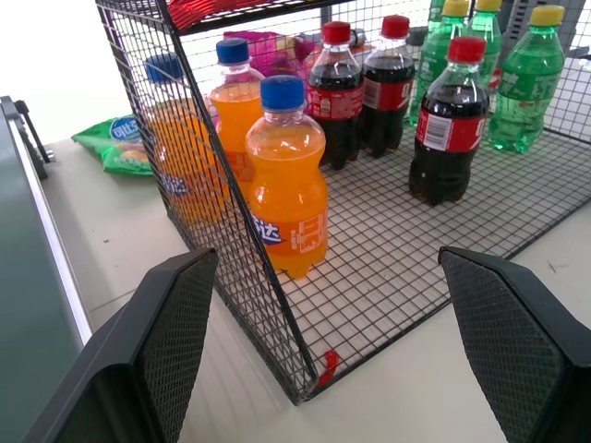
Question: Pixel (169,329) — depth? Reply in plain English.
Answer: About 7.0 cm from the camera.

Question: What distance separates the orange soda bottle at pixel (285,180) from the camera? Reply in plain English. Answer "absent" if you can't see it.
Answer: It's about 24.8 cm away.

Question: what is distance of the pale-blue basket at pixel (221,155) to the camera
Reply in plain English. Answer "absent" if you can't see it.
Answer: absent

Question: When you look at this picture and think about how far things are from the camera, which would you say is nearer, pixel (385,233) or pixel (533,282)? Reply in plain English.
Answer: The closer one is pixel (533,282).

